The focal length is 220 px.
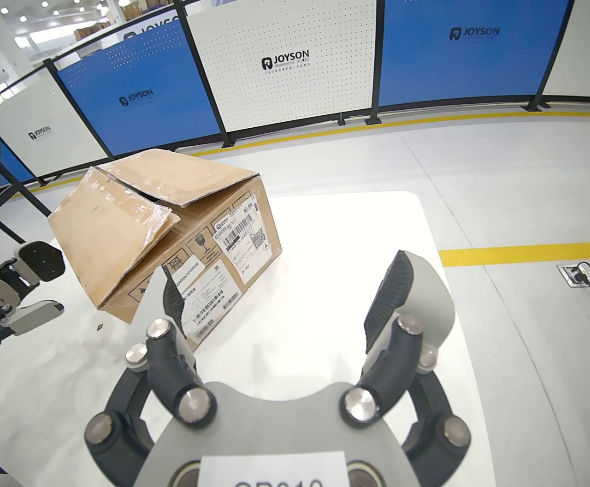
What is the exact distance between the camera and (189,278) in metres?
0.28

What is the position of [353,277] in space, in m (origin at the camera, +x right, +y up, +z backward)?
(0.102, -0.053, -0.361)

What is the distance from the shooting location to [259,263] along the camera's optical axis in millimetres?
376

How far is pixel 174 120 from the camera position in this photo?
2.21 metres

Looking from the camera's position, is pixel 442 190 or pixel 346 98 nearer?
pixel 442 190

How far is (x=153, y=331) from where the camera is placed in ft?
0.28

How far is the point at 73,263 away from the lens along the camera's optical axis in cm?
26.5

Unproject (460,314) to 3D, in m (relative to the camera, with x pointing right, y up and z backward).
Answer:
(0.705, -0.282, -0.895)

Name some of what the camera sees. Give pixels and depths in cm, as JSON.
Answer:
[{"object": "box", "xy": [152, 216], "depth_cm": 24.6}]

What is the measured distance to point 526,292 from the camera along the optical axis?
88.8cm

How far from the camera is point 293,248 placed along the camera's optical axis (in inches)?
16.51

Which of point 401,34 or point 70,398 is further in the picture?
point 401,34

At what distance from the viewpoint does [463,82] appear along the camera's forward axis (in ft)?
5.89

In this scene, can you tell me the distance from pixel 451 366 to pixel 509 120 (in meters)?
2.67

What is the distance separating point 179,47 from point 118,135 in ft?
4.05

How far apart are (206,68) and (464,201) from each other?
2.28m

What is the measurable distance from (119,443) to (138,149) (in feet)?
10.44
